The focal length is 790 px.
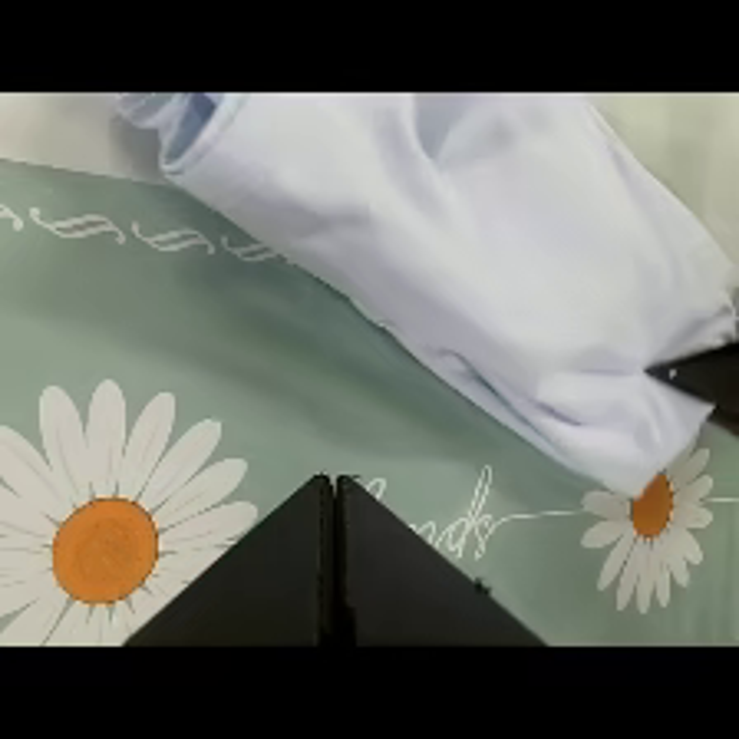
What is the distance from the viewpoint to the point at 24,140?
0.853ft

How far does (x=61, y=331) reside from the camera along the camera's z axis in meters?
0.268

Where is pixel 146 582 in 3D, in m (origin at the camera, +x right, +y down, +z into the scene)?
(-0.071, 0.072, 0.286)

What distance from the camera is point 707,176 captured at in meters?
0.463

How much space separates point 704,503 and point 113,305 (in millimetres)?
369

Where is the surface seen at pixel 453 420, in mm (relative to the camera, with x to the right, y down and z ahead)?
(50, 18, 365)

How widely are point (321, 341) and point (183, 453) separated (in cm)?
7.4

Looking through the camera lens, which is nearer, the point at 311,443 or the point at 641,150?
the point at 311,443

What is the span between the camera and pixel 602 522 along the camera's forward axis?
0.423 metres

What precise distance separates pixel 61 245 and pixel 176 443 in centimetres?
8.0

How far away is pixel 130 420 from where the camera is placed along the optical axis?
28.2 cm

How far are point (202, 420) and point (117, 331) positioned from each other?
4.6 cm

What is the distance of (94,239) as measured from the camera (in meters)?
0.273

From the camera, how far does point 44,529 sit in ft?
0.876

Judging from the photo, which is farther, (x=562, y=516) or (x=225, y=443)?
(x=562, y=516)

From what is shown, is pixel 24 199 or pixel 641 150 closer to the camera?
pixel 24 199

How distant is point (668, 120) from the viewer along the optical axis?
1.448ft

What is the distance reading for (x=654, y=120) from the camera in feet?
1.428

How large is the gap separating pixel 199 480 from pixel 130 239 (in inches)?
3.60

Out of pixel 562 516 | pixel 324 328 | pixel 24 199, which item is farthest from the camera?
pixel 562 516

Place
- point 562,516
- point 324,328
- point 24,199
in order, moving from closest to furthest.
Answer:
point 24,199 → point 324,328 → point 562,516

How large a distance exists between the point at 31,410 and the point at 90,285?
4.7cm

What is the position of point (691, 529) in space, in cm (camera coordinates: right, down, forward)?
(20.5, 8.7, 46.8)
